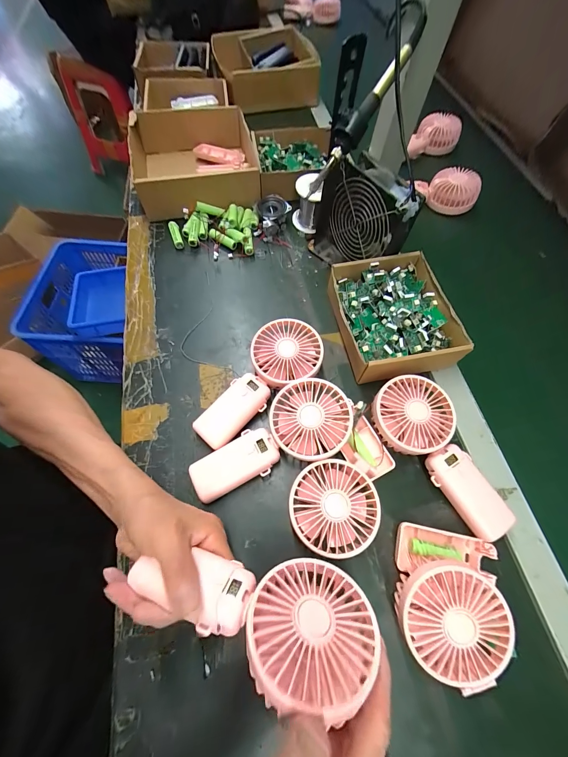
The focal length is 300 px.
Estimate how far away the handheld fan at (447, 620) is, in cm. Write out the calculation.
Endpoints: (428, 527), (470, 696)
True span ~ 15.9 cm
Span in pixels = sqrt((470 - 428)**2 + (696 - 527)**2) = 174 px
Distance from the camera = focal length * true span / span in pixels = 300 * 15.9 / 174 = 27.4 cm
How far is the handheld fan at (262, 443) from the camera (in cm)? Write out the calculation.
Endpoints: (188, 470), (352, 407)
True span ~ 19.1 cm
Span in pixels = sqrt((352 - 188)**2 + (470 - 407)**2) = 176 px
Distance from the camera = focal length * true span / span in pixels = 300 * 19.1 / 176 = 32.6 cm
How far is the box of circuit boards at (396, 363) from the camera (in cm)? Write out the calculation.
Endpoints: (385, 256), (421, 374)
True span ~ 16.9 cm
Span in pixels = sqrt((421 - 385)**2 + (374 - 256)**2) = 123 px
Distance from the camera = focal length * true span / span in pixels = 300 * 16.9 / 123 = 41.2 cm
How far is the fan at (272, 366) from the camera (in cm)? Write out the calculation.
Endpoints: (192, 427), (316, 331)
True span ~ 19.1 cm
Span in pixels = sqrt((316 - 192)**2 + (427 - 331)**2) = 157 px
Distance from the camera = focal length * true span / span in pixels = 300 * 19.1 / 157 = 36.5 cm
